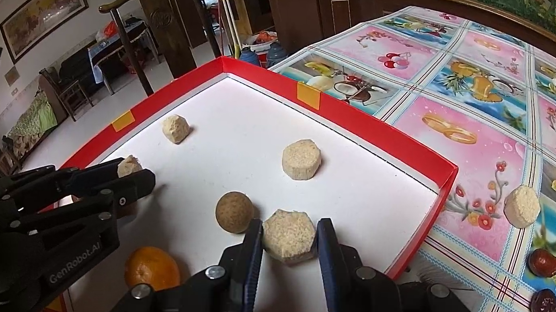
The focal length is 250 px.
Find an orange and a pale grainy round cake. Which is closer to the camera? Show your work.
Orange: pixel (149, 265), depth: about 10.5 cm
Pale grainy round cake: pixel (301, 158), depth: about 15.8 cm
Depths: 10.5 < 15.8
Closer to the camera: orange
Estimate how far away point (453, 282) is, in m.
0.104
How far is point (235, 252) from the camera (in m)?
0.094
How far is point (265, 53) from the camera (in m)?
1.593
